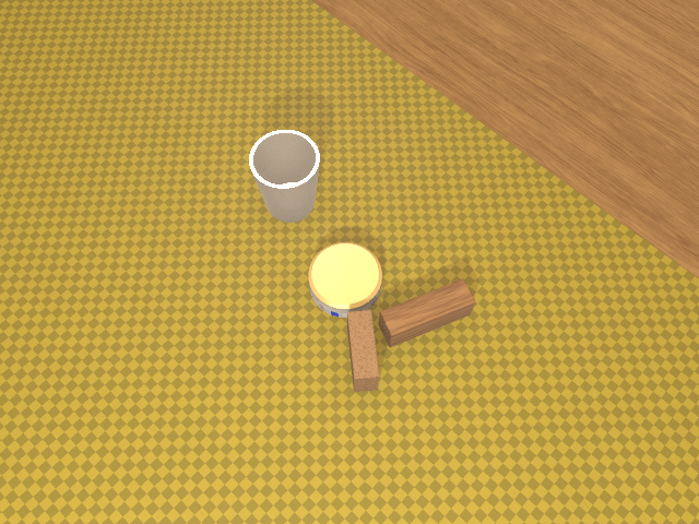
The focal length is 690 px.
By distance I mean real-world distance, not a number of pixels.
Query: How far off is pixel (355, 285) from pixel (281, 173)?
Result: approx. 183 mm
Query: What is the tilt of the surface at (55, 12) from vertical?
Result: approx. 90°
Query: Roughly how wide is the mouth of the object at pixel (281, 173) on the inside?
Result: approx. 72 mm
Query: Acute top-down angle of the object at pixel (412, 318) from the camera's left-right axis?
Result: approx. 23°
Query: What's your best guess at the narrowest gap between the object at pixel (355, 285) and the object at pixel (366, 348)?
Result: approx. 12 mm
